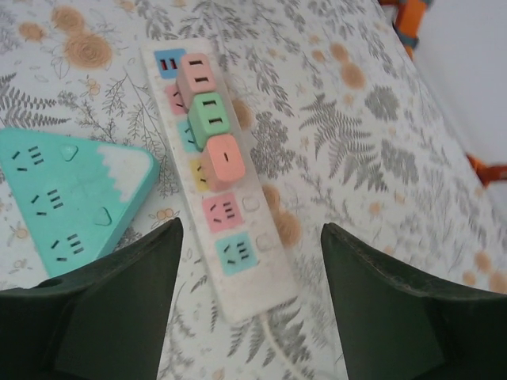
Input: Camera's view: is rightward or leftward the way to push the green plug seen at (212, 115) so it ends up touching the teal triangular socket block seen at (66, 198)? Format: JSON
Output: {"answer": "leftward"}
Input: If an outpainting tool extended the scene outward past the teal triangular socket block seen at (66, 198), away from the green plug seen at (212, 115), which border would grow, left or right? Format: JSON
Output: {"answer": "left"}
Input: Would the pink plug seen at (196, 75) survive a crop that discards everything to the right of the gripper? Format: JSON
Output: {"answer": "yes"}
